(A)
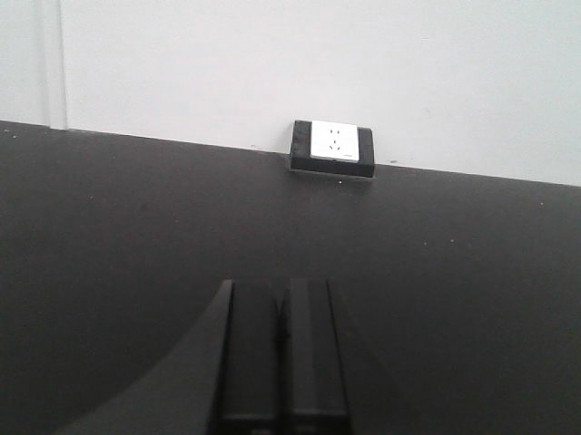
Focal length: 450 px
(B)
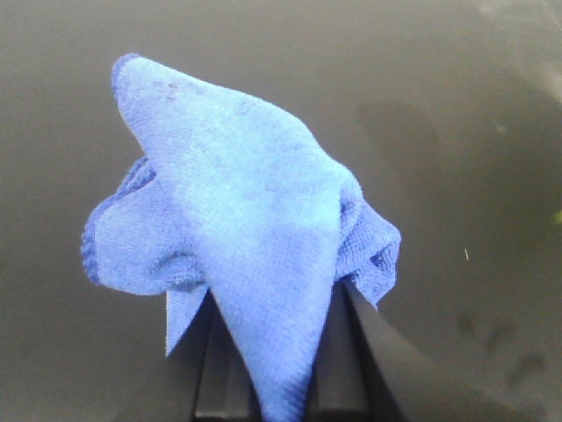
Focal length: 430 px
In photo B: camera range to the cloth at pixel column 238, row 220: 10.5 centimetres
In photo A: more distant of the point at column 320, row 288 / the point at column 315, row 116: the point at column 315, row 116
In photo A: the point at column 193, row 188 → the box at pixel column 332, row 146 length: 26.9 centimetres
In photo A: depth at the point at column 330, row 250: 51.9 centimetres
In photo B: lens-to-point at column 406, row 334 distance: 34.7 centimetres
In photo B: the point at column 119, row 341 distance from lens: 31.6 centimetres
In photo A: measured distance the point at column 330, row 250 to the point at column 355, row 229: 7.6 centimetres
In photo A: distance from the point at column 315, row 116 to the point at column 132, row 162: 33.5 centimetres
